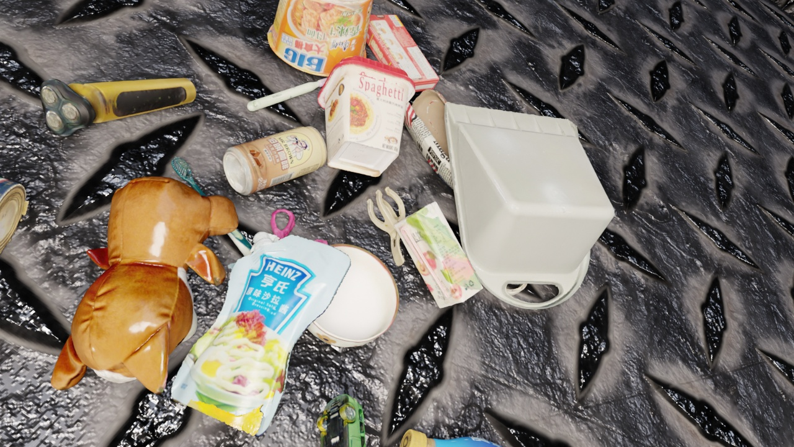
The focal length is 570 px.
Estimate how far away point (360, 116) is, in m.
0.704
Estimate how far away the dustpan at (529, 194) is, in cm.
79.3
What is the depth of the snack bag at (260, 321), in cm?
54.8
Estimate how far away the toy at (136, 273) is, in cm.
52.6
